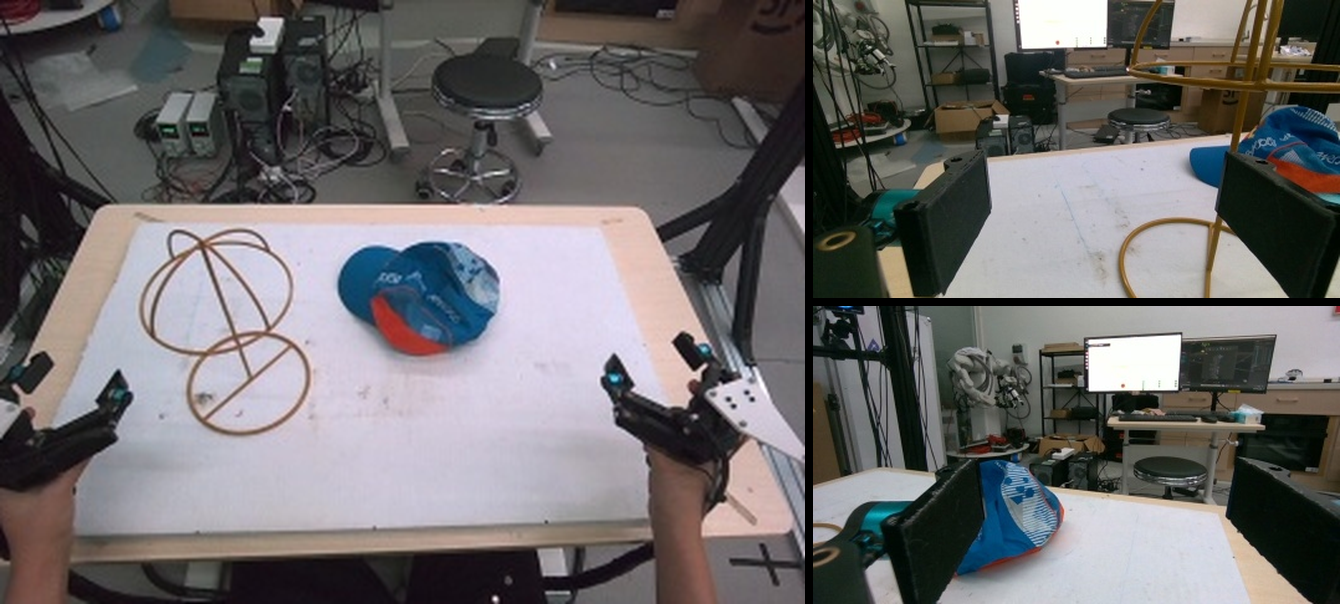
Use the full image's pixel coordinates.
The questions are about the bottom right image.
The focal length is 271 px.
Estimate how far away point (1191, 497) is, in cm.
207.2
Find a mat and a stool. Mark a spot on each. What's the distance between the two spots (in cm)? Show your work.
Mat: at (1136, 553), depth: about 34.6 cm
Stool: at (1170, 470), depth: about 116.9 cm
Gap in the image plane: about 33.6 cm
Depth gap = 116.9 - 34.6 = 82.3 cm
Straight-line distance = sqrt(gap in the image plane^2 + depth gap^2) = sqrt(33.6^2 + 82.3^2) = 88.9 cm
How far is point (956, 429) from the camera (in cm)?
303.1
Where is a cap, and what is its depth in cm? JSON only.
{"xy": [1012, 511], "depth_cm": 32.6}
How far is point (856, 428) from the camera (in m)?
1.760
